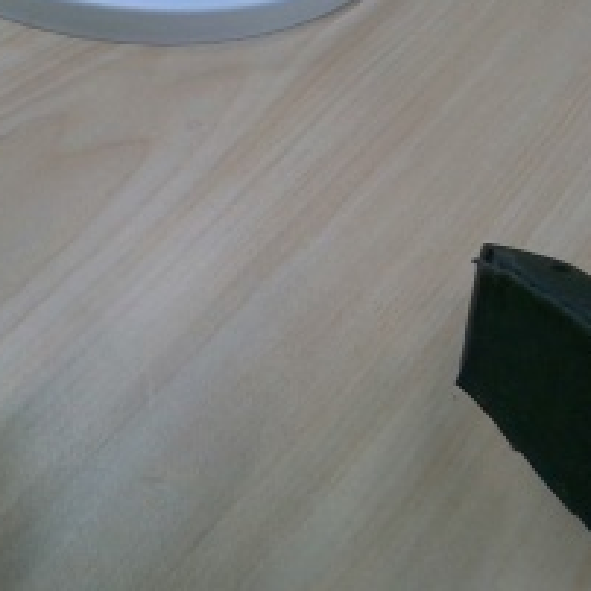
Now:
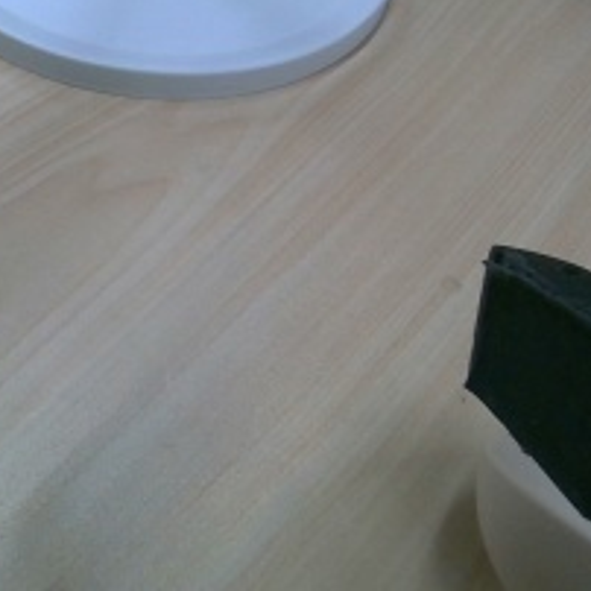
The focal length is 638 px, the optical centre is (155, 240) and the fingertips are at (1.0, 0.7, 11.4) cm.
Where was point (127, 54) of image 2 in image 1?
out of view
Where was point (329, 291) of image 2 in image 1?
[351, 274]
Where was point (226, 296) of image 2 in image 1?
[225, 282]
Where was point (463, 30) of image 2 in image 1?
out of view
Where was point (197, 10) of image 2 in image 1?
out of view
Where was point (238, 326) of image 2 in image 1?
[240, 319]
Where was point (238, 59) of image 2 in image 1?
out of view
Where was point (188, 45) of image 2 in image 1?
out of view
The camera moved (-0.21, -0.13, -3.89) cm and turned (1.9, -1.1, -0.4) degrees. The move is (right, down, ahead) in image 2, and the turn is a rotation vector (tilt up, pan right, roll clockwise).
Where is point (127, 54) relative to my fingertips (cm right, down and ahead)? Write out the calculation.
In image 1: out of view, so can't triangulate
Depth ≈ 22.5 cm
Right of the camera = (x - centre x) * depth / focal length = (127 - 155) * 22.5 / 638 = -1.0 cm
Down from the camera = (y - centre y) * depth / focal length = (54 - 240) * 22.5 / 638 = -6.6 cm
From the fingertips = (right, down, depth) - fingertips = (-1.0, -6.6, 22.5) - (1.0, 0.7, 11.4) = (-2.0, -7.3, 11.1) cm
Is that point where the fingertips would close? no
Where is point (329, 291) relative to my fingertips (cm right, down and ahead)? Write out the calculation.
In image 1: (351, 274)
Lens distortion: small
With the camera's turn undone = (351, 274) rotated by (-1.9, 1.1, 0.4) degrees = (365, 297)
Parallax in x = 365 - 329 = 36 px
Pixels from centre = 365 - 155 = 210 px
Depth = (focal length * move right - pixels from centre * move ahead) / parallax = (638 * (-0.21) - 210 * (-3.89)) / 36 = (-133.98 - (-816.9)) / 36 = 682.92 / 36 = 19.0 cm
Right of the camera = (x - centre x) * depth / focal length = (329 - 155) * 19.0 / 638 = 5.2 cm
Down from the camera = (y - centre y) * depth / focal length = (291 - 240) * 19.0 / 638 = 1.5 cm
From the fingertips = (right, down, depth) - fingertips = (5.2, 1.5, 19.0) - (1.0, 0.7, 11.4) = (4.2, 0.8, 7.6) cm
Is that point where the fingertips would close? no
